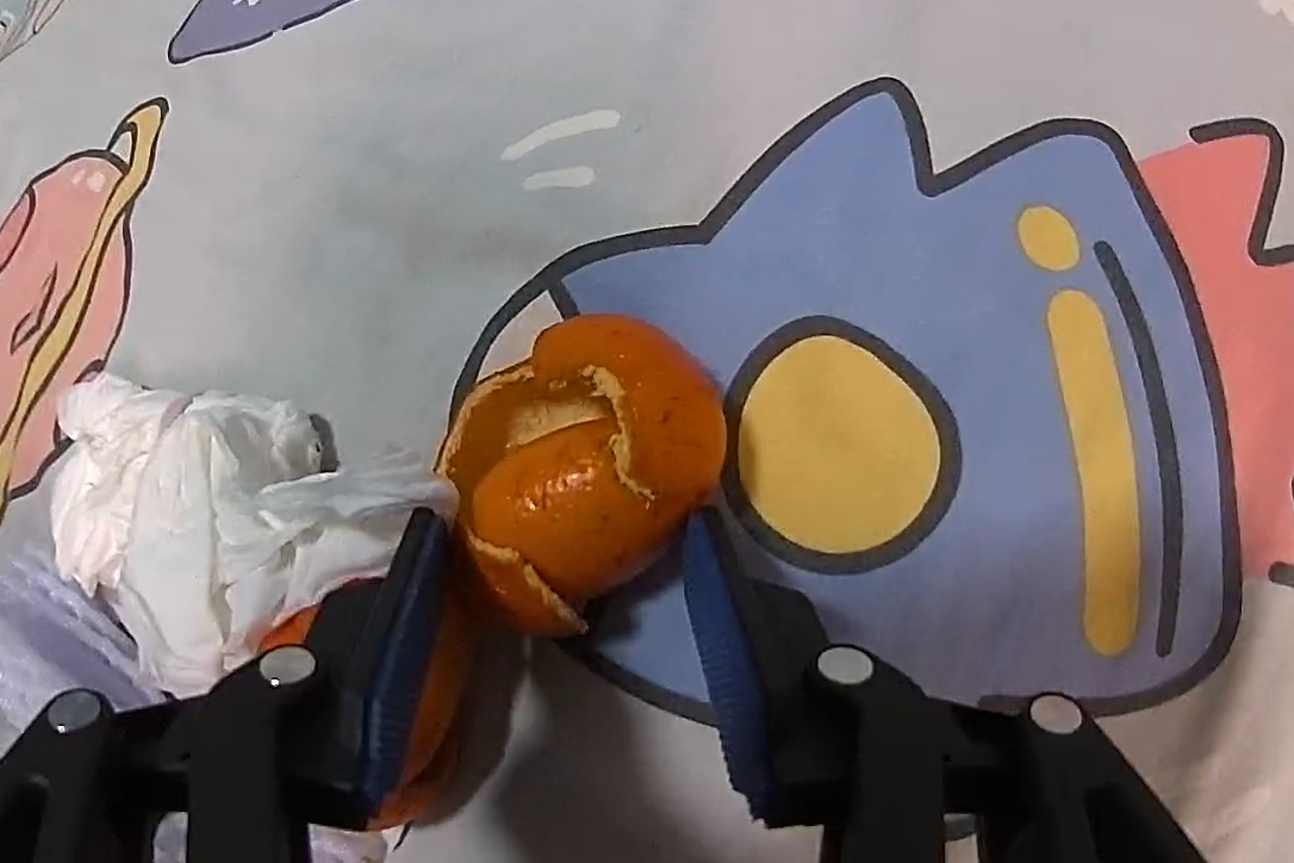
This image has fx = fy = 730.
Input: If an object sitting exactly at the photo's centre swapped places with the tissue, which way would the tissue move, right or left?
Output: right
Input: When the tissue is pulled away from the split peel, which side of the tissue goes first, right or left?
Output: left
